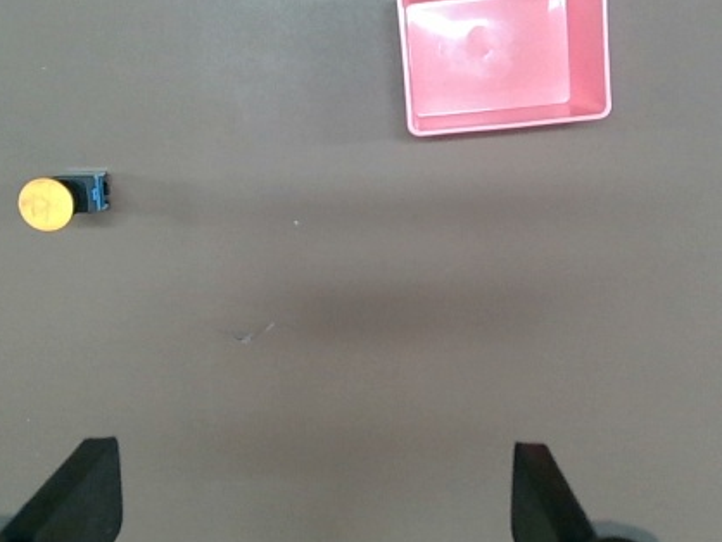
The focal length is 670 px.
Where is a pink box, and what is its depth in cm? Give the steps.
Pixel: (503, 45)
Opposite edges: (403, 57), (607, 38)
Apparent size = √((607 − 403)² + (57 − 38)²) = 205 px
Real size ≈ 15.5 cm
Distance = focal length × real size / apparent size = 670 × 15.5 / 205 = 50.7 cm
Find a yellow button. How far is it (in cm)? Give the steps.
Pixel: (45, 204)
Opposite edges: (19, 204), (73, 204)
Apparent size = 73 − 19 = 54 px
Real size ≈ 3.8 cm
Distance = focal length × real size / apparent size = 670 × 3.8 / 54 = 47.1 cm
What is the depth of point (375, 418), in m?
0.591
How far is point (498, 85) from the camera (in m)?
0.538
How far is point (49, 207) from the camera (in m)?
0.479
